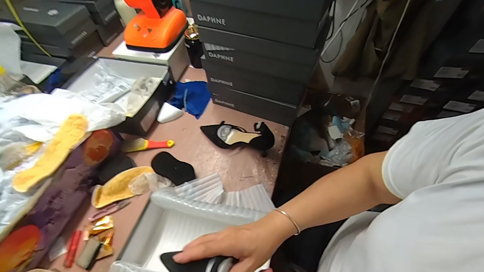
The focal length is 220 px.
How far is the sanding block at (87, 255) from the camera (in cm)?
51.7
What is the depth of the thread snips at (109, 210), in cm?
57.9
